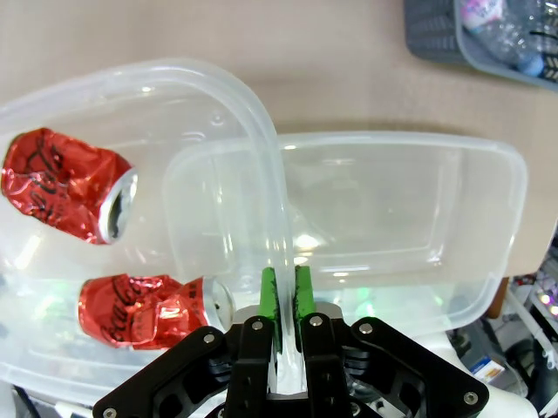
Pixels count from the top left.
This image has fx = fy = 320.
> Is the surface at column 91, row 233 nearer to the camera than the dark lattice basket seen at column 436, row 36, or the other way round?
The surface at column 91, row 233 is closest.
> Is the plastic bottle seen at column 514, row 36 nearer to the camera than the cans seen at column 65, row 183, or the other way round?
The cans is closest.
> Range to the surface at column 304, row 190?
I'd estimate 34.0 centimeters.
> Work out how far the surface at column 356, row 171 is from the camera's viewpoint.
Around 33.1 centimeters.
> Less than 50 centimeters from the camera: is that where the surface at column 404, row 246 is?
Yes.
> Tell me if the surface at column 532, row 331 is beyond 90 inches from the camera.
No.
